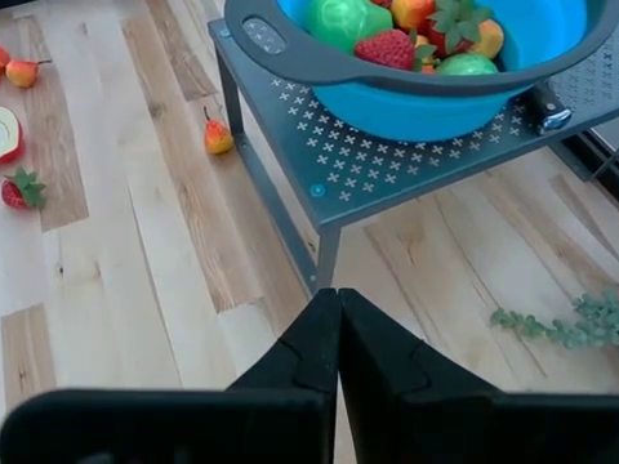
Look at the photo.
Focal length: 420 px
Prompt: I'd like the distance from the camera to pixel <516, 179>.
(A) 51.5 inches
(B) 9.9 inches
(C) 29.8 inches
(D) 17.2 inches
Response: D

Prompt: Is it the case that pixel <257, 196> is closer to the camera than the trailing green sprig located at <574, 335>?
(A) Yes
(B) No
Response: B

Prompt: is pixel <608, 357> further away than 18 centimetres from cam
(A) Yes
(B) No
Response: A

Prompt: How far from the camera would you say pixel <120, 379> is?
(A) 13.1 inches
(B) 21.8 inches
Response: A

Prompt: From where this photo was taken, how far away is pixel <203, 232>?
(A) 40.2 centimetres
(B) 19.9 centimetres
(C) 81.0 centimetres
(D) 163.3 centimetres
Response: A

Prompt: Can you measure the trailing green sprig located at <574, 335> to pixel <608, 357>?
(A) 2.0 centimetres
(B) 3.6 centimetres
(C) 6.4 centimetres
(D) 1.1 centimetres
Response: B

